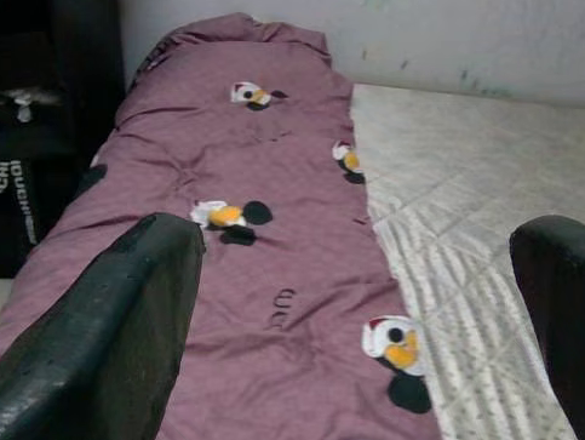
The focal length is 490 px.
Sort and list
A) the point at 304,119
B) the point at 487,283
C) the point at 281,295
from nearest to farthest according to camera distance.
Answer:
1. the point at 281,295
2. the point at 487,283
3. the point at 304,119

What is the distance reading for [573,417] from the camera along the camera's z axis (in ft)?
0.265

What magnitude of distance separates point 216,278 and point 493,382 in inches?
14.48

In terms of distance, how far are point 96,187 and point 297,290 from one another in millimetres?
405

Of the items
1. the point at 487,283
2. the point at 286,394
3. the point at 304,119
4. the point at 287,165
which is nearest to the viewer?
the point at 286,394

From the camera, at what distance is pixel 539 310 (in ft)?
0.301

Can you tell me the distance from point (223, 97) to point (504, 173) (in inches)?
24.90

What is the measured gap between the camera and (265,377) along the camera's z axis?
21.11 inches

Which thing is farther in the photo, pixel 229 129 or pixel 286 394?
pixel 229 129

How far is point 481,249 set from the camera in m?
0.793

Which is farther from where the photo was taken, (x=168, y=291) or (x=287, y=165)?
(x=287, y=165)

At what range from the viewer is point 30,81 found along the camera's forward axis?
3.474ft

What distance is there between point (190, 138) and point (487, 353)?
0.643 metres

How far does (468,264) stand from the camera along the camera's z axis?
2.487ft

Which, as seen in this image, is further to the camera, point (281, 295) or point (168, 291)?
point (281, 295)

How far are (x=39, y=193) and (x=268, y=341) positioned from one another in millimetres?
778

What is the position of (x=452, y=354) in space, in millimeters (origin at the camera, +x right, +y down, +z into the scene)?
(200, 168, 611)

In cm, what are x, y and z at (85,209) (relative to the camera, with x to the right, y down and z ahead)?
(-31.9, -1.7, 77.9)

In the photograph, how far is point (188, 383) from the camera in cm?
52.3

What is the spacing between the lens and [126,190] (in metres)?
0.810

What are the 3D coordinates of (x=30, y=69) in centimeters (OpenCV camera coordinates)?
(-54.3, -31.3, 104.4)

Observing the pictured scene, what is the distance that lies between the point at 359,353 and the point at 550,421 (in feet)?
0.739

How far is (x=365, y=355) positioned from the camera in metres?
0.569
